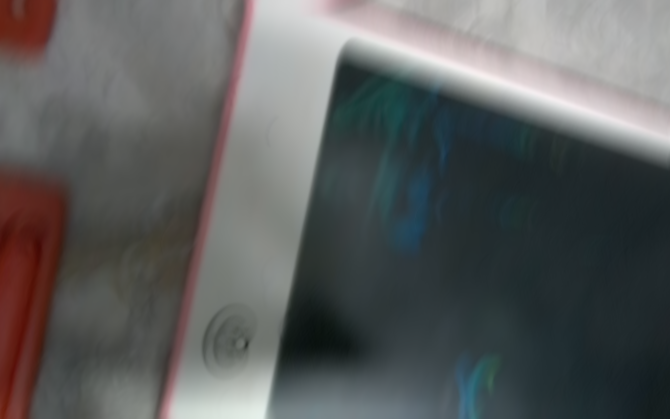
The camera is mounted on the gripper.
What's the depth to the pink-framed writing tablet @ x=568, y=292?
around 154 millimetres
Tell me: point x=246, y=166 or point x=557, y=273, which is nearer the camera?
point x=246, y=166
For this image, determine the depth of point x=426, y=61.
around 126 millimetres
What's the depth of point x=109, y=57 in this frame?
around 103 millimetres
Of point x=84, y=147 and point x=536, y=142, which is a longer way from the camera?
point x=536, y=142
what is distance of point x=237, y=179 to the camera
around 116 millimetres
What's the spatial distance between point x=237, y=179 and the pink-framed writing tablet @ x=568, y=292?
around 117 millimetres
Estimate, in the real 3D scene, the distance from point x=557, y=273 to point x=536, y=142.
around 43 millimetres
